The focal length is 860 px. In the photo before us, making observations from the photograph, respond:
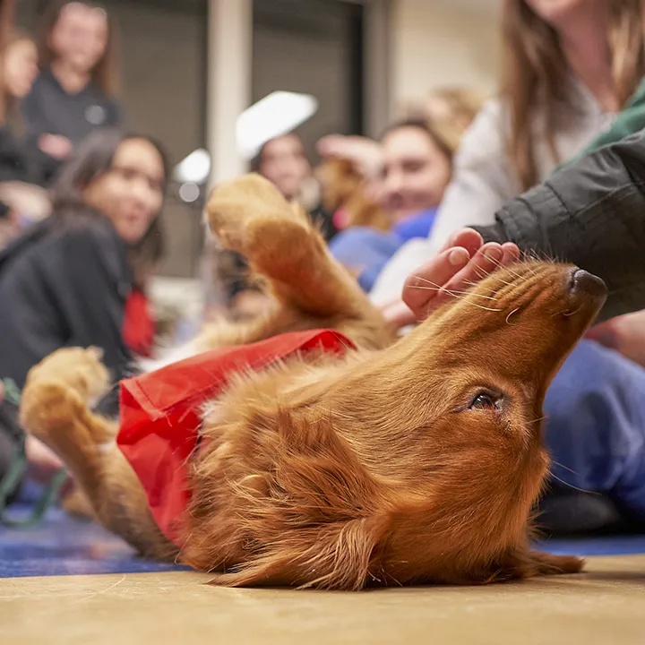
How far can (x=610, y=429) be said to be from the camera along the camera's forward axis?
2033mm

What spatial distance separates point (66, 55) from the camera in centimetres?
561

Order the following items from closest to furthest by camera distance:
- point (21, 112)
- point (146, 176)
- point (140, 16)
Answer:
point (146, 176) → point (21, 112) → point (140, 16)

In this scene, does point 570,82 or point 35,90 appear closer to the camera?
point 570,82

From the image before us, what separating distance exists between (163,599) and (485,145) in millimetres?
2044

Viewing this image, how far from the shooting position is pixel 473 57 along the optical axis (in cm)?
761

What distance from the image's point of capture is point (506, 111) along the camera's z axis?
107 inches

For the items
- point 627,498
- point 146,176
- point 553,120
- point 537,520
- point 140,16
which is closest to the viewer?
point 537,520

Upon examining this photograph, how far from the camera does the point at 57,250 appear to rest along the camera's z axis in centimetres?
351

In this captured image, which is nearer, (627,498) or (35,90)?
(627,498)

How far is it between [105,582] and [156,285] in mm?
5103

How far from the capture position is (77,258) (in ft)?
11.6

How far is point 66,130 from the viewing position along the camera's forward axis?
5793mm

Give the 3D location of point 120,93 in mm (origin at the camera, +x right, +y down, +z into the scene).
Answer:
(-1544, -1749, 6551)

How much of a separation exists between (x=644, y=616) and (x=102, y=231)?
314 centimetres

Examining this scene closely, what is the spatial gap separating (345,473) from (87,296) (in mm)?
2542

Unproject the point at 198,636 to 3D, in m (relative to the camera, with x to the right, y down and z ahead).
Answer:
(-0.12, 0.31, 0.85)

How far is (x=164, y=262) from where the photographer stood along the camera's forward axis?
6543mm

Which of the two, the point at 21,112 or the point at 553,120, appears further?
the point at 21,112

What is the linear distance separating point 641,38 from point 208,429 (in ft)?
5.45

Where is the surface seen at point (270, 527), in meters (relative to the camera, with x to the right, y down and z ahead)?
(-0.07, 0.29, 1.21)

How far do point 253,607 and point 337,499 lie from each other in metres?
0.23

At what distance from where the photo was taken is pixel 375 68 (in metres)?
7.52
